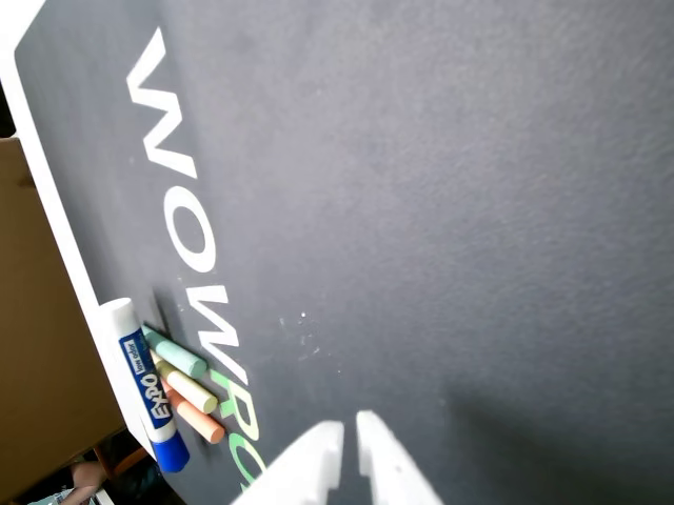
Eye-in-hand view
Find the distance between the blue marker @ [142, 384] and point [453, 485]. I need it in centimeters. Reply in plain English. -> Estimated: 18.2 cm.
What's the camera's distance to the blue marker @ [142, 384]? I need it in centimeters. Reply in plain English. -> About 21.3 cm from the camera.
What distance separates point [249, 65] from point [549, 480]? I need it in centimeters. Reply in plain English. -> I'd say 13.0 cm.
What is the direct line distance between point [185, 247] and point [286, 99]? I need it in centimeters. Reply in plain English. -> My estimate is 9.6 cm.
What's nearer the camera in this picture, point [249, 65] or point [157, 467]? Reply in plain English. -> Point [249, 65], by the look of it.
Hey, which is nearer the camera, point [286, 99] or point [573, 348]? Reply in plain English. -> The closer one is point [573, 348].
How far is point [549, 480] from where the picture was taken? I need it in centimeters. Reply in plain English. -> 8.3 cm or so.
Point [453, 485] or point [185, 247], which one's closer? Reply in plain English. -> Point [453, 485] sits closer.
